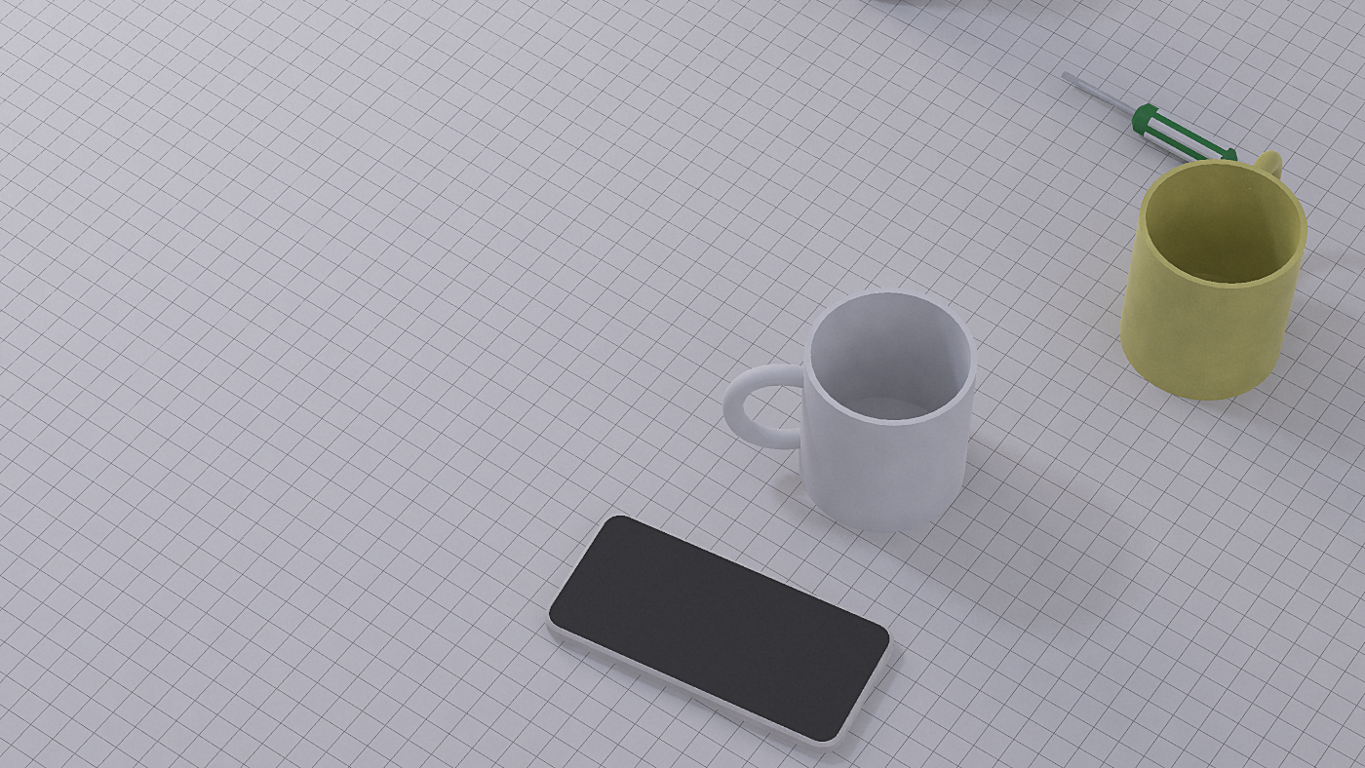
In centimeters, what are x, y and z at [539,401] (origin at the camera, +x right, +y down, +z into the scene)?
(-6.9, 0.8, 163.1)

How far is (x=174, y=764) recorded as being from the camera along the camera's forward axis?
4.951 feet

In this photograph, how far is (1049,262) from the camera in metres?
1.683

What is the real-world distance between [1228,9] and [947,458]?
367 millimetres

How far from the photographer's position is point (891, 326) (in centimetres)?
158.2

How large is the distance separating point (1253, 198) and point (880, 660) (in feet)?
0.965

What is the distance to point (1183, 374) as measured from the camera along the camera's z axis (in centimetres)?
162.0

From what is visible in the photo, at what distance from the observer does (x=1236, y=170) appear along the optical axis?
5.280 ft

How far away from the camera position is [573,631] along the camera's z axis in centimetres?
154.2

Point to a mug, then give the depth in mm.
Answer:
(877, 378), 1615 mm

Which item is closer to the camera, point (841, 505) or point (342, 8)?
point (841, 505)

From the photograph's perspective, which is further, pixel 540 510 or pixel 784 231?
pixel 784 231

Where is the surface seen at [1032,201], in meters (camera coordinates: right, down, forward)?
(0.176, -0.092, 1.707)

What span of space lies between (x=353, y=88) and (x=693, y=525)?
1.066 feet

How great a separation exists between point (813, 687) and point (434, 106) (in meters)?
0.401

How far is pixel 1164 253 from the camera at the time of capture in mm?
1655

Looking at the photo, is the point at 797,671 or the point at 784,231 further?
the point at 784,231

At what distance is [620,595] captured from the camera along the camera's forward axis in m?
1.554
